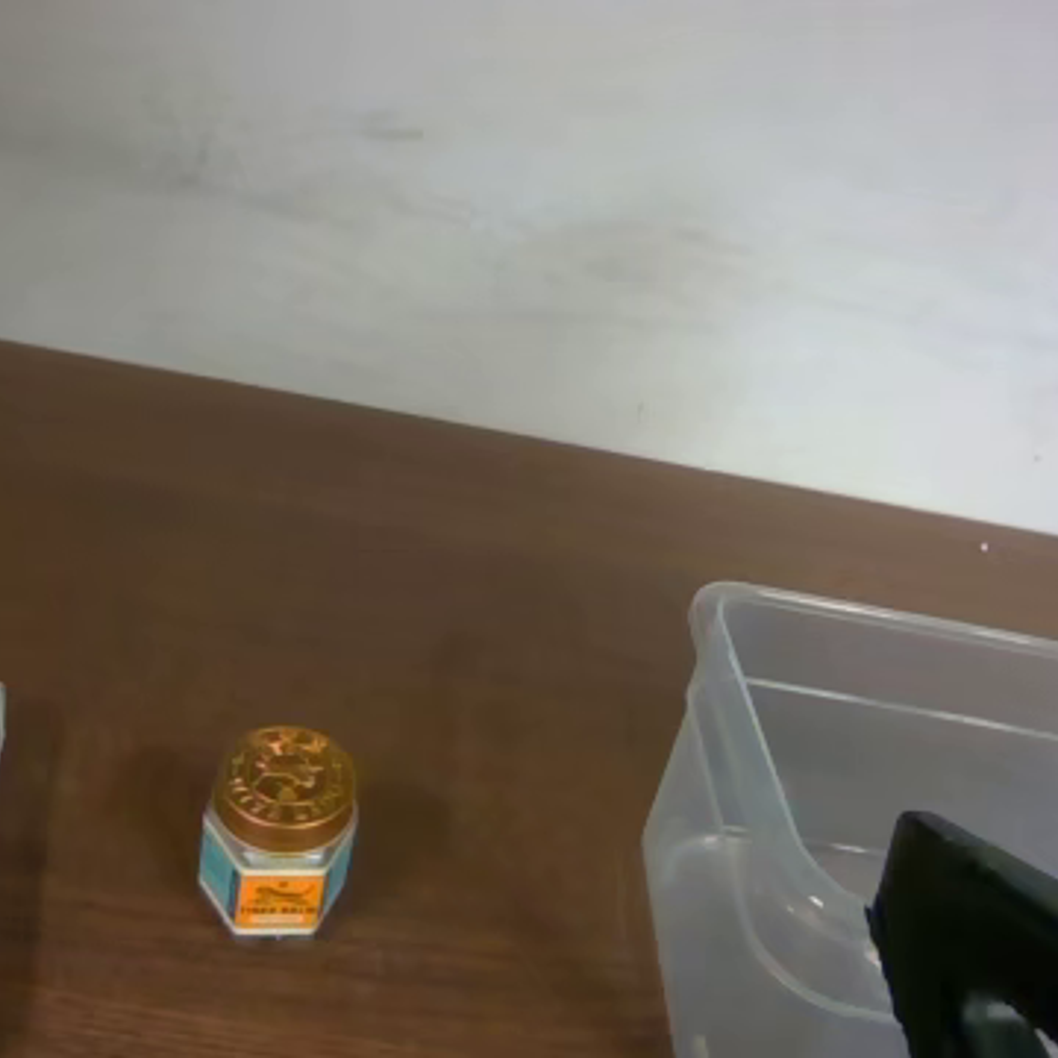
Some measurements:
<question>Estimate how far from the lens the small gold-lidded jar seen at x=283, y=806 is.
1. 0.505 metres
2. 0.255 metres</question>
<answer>2</answer>
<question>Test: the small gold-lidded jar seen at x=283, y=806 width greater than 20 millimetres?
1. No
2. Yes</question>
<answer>2</answer>
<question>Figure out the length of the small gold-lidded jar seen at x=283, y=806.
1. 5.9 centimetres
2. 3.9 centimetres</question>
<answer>1</answer>
